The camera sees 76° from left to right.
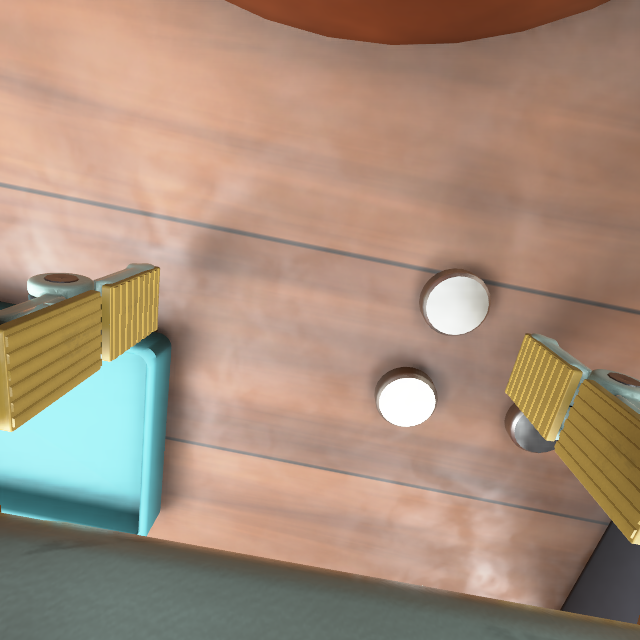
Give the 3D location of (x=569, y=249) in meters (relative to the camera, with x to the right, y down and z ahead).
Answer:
(0.128, -0.036, 0.209)

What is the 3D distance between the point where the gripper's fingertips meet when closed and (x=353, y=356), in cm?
4.2

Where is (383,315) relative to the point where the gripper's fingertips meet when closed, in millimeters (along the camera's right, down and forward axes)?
(27, -7, 27)

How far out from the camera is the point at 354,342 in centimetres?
23.3

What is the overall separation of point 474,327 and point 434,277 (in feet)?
0.11

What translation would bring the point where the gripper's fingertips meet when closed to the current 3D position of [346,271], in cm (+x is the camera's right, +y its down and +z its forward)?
(0.6, -3.1, 2.0)

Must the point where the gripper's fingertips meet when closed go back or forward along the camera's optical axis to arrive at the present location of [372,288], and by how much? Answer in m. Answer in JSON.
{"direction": "forward", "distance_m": 0.022}

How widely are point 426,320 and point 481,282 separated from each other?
34 mm

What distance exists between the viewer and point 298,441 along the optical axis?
259mm

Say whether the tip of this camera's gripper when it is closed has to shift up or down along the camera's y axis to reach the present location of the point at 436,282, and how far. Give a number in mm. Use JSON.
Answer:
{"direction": "up", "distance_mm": 24}

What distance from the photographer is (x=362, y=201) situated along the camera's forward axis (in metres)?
0.21

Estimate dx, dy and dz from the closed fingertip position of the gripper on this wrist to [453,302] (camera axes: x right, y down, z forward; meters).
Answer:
(0.061, -0.014, 0.012)

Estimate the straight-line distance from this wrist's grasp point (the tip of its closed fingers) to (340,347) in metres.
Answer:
0.04

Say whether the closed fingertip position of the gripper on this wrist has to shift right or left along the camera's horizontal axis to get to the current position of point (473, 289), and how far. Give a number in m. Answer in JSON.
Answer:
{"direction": "right", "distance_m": 0.071}

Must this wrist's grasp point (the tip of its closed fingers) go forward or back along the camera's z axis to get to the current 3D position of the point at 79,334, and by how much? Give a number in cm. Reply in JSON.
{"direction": "back", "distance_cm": 6.0}

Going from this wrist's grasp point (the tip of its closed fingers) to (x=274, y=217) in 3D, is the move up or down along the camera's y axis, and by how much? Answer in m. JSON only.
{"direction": "up", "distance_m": 0.059}

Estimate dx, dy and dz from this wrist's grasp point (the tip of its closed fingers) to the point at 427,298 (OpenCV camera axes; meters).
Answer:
(0.048, -0.016, 0.012)

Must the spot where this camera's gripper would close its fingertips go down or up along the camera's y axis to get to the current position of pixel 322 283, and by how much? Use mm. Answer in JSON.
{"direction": "up", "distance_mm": 25}

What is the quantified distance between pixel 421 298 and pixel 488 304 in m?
0.03

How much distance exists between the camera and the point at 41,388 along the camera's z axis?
12.5cm
